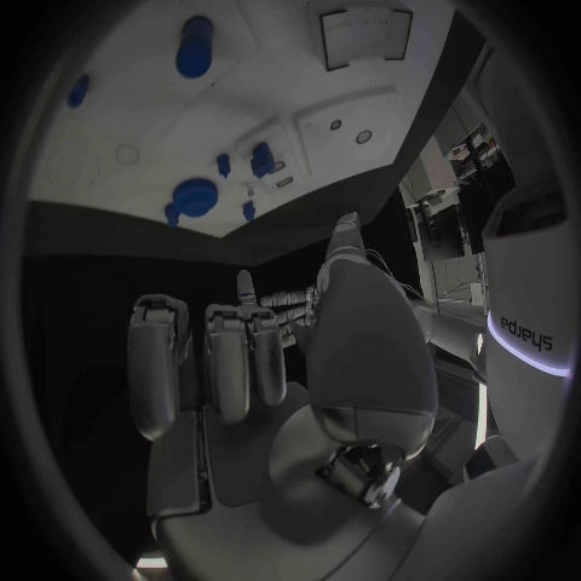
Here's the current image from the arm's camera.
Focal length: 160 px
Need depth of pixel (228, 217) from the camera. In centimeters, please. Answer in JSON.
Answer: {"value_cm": 28.3}
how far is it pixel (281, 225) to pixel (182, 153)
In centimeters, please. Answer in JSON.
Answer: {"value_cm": 31.6}
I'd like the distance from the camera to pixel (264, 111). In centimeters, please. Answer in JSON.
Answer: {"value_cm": 11.6}
